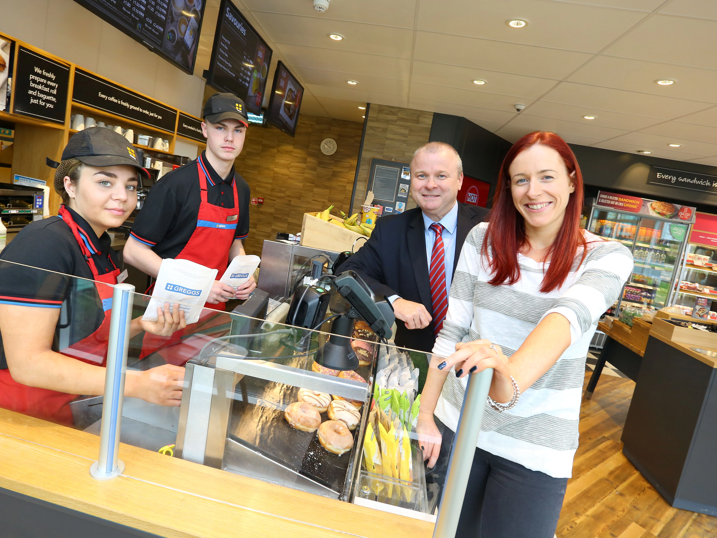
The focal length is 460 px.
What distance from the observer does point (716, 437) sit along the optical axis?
9.78 feet

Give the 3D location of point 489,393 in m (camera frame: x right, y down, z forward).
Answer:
(0.22, 0.21, 0.80)

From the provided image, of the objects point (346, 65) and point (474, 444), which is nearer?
point (474, 444)

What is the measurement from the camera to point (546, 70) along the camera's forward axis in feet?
13.4

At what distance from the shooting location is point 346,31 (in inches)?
153

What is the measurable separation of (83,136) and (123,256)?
1002 millimetres

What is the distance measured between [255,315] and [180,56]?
2226mm

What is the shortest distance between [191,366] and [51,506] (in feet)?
1.12

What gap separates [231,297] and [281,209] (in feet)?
24.2

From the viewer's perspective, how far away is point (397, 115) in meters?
6.47

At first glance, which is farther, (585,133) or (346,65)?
(585,133)

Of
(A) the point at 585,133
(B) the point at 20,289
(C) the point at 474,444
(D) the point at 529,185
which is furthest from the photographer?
(A) the point at 585,133

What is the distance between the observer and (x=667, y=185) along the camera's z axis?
6993 millimetres

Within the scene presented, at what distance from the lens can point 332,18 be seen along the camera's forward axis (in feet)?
11.9

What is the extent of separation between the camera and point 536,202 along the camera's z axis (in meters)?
1.15

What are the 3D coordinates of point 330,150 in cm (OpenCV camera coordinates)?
(-54, -225, 877)

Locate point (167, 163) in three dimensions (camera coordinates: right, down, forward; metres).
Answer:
(-2.14, -1.18, 5.10)

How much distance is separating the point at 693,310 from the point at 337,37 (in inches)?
271

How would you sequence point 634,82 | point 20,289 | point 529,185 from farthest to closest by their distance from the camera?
point 634,82
point 529,185
point 20,289

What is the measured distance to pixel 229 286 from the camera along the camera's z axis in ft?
5.76

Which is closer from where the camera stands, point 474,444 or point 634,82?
point 474,444

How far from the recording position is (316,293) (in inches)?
51.8

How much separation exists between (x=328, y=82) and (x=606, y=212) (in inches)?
183
